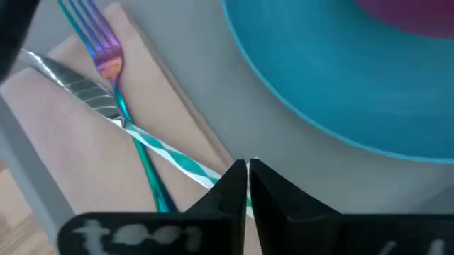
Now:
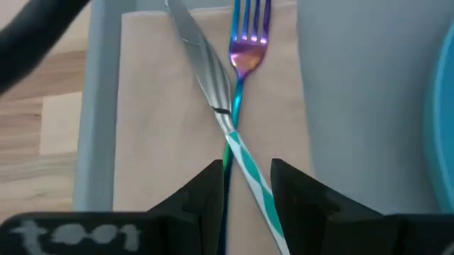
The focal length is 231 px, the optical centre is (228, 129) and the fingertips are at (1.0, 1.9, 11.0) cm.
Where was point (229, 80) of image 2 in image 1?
[106, 90]
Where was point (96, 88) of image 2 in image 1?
[16, 156]
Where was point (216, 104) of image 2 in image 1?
[106, 114]
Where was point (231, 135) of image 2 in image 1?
[129, 129]
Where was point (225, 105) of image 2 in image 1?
[115, 110]
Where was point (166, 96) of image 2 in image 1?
[71, 129]
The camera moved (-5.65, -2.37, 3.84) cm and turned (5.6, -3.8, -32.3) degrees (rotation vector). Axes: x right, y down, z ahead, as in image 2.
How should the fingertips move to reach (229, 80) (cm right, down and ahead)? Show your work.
Same point in image 1: (106, 90)
Lens distortion: small
Corrected for the turn = (106, 90) rotated by (-5.6, 3.8, 32.3) degrees = (158, 61)
Parallax in x = 158 - 229 = -71 px
Pixels from centre = 158 - 228 = -70 px
Depth = (focal length * move right - pixels from centre * move ahead) / parallax = (231 * (-5.65) - (-70) * 3.84) / (-71) = (-1305.15 - (-268.8)) / (-71) = -1036.35 / (-71) = 14.6 cm
Right of the camera = (x - centre x) * depth / focal length = (229 - 228) * 14.6 / 231 = 0.1 cm
Down from the camera = (y - centre y) * depth / focal length = (80 - 129) * 14.6 / 231 = -3.1 cm
From the fingertips = (right, down, depth) - fingertips = (0.1, -3.1, 14.6) - (1.0, 1.9, 11.0) = (-0.9, -5.0, 3.6) cm
Would closing now pinch that exact spot? no
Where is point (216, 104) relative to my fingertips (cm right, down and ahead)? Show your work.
Same point in image 1: (106, 114)
Lens distortion: small
Corrected for the turn = (106, 114) rotated by (-5.6, 3.8, 32.3) degrees = (145, 80)
Parallax in x = 145 - 216 = -71 px
Pixels from centre = 145 - 228 = -83 px
Depth = (focal length * move right - pixels from centre * move ahead) / parallax = (231 * (-5.65) - (-83) * 3.84) / (-71) = (-1305.15 - (-318.72)) / (-71) = -986.43 / (-71) = 13.9 cm
Right of the camera = (x - centre x) * depth / focal length = (216 - 228) * 13.9 / 231 = -0.7 cm
Down from the camera = (y - centre y) * depth / focal length = (104 - 129) * 13.9 / 231 = -1.5 cm
From the fingertips = (right, down, depth) - fingertips = (-0.7, -1.5, 13.9) - (1.0, 1.9, 11.0) = (-1.7, -3.4, 2.9) cm
Would closing now pinch that exact spot? no
